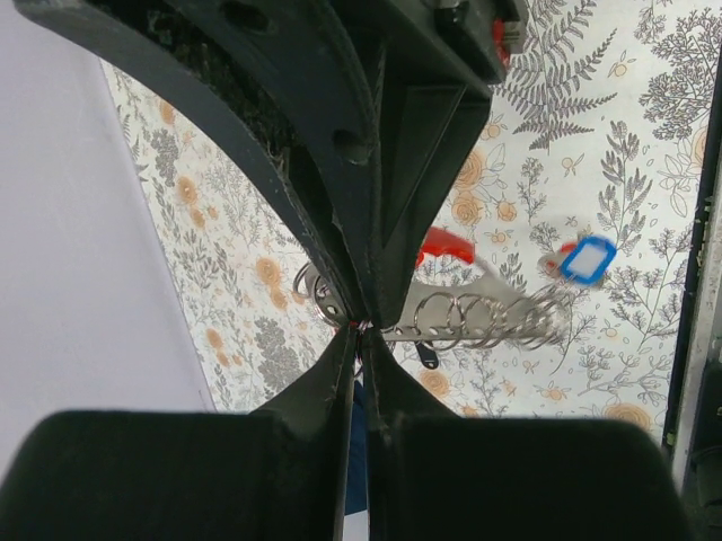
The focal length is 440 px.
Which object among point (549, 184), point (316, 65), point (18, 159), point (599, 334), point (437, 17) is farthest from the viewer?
point (18, 159)

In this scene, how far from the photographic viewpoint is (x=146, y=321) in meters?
0.739

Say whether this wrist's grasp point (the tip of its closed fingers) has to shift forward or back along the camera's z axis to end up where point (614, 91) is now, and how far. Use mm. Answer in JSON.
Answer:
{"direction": "forward", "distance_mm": 173}

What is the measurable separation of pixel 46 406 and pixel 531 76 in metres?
0.731

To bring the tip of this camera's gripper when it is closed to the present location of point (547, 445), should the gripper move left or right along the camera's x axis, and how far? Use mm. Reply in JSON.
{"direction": "right", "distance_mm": 18}

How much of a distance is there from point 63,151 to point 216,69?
680 mm

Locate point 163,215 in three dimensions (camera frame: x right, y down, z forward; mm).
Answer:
(-314, -95, 682)

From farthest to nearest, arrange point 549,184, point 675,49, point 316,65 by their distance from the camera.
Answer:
1. point 549,184
2. point 675,49
3. point 316,65

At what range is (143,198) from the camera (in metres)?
0.692

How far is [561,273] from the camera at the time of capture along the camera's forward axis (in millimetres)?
396

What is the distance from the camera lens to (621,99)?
1.056 ft

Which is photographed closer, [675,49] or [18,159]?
[675,49]

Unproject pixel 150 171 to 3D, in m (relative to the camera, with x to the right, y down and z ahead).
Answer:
(-0.321, -0.158, 0.656)

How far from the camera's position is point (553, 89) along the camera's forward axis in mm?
341

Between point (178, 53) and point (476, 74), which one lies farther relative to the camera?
point (476, 74)

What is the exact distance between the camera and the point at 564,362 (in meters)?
0.429

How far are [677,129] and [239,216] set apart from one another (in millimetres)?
482

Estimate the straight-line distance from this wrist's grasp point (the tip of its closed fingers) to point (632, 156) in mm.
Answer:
300

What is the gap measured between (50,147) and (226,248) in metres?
0.273

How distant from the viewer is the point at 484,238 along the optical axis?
1.383 feet

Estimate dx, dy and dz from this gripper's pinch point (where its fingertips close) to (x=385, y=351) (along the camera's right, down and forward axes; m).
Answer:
(0.009, 0.001, -0.035)

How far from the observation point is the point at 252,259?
613 millimetres

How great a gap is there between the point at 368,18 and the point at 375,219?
4.3 cm

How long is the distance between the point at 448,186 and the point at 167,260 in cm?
69.0

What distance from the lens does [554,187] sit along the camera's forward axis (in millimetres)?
370

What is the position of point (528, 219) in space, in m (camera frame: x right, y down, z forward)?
(0.148, -0.051, 0.392)

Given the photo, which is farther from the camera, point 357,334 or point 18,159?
point 18,159
